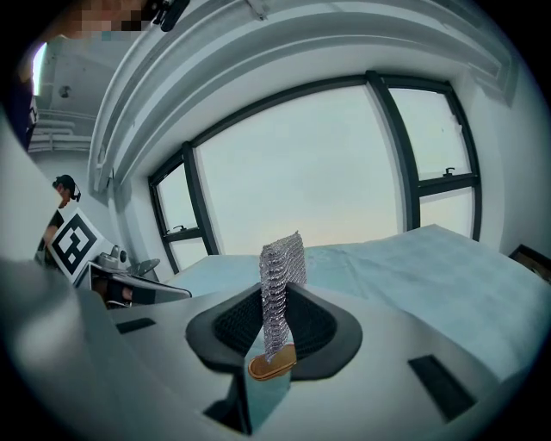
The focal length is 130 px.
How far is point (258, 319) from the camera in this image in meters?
0.083

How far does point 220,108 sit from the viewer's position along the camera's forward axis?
30.69 inches

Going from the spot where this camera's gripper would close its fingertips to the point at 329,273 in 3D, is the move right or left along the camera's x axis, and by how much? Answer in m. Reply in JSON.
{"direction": "right", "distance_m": 0.187}

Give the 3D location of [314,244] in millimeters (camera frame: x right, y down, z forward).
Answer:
(312, 193, 953)

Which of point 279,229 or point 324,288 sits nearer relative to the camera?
point 324,288

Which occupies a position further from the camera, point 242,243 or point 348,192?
point 242,243

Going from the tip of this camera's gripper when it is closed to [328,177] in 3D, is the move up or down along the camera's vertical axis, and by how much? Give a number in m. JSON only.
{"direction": "up", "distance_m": 0.334}

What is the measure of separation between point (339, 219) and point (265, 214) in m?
0.559

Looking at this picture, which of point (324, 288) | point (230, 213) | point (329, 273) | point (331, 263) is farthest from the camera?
point (230, 213)

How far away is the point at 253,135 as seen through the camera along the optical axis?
36.83 inches

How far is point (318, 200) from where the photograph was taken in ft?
2.898

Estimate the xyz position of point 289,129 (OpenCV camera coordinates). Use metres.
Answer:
(0.118, -0.655, 0.842)

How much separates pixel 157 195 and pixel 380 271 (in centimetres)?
231.6

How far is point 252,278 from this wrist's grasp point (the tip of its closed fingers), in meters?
0.409

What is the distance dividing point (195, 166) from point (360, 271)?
1.489 meters

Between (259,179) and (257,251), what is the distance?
0.611 metres

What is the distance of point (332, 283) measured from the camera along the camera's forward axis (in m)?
0.333

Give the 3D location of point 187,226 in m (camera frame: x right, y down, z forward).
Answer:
(-1.013, 0.085, 1.365)

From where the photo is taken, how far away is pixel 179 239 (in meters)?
1.429

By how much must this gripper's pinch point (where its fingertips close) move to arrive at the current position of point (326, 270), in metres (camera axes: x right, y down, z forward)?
(0.187, 0.121, 0.300)

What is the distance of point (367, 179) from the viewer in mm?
746

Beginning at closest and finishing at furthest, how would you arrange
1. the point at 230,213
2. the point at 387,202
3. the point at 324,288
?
the point at 324,288 < the point at 387,202 < the point at 230,213

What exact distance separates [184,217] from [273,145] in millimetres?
1247

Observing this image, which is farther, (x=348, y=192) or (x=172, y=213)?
(x=172, y=213)

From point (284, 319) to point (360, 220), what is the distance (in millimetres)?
941

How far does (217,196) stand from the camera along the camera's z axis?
3.805ft

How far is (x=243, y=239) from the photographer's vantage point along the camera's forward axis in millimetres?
1157
